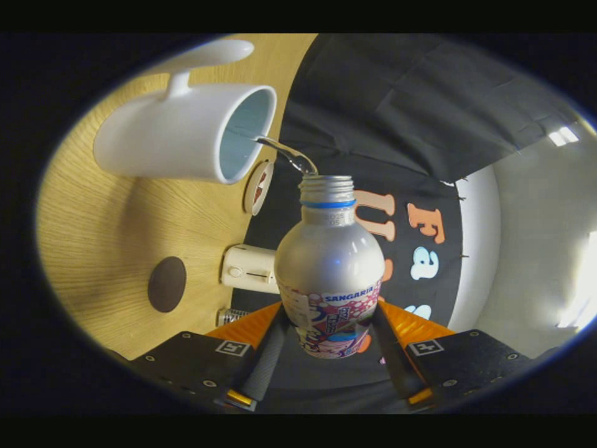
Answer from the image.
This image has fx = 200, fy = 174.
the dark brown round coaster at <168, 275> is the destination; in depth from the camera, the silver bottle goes farther
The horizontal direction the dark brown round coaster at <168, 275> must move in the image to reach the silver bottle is right.
